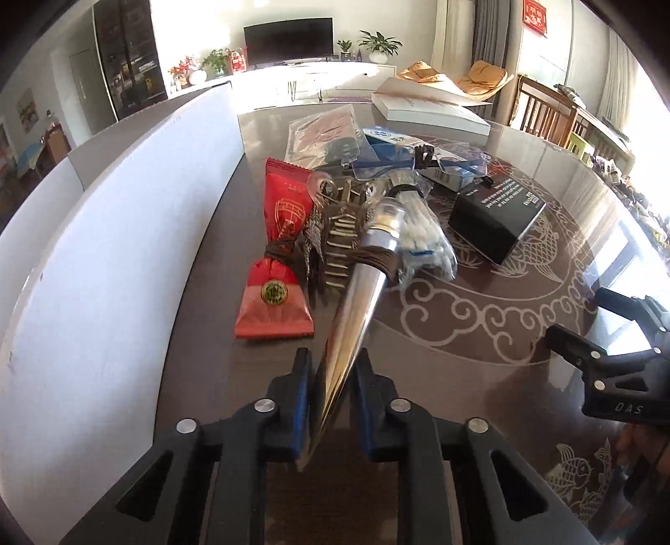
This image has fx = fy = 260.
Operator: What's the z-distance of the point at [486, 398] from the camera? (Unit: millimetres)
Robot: That's 118 mm.
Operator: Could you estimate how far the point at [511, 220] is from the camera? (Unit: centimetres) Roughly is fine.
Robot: About 15 cm from the camera.
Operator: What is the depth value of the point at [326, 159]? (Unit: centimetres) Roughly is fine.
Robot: Its depth is about 22 cm.
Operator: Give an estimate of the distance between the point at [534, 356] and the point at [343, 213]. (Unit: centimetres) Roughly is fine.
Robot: Roughly 16 cm in a straight line.
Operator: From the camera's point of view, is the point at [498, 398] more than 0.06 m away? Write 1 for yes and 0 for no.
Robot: 1
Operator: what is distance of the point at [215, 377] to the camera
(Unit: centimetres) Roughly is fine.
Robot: The depth is 13 cm.
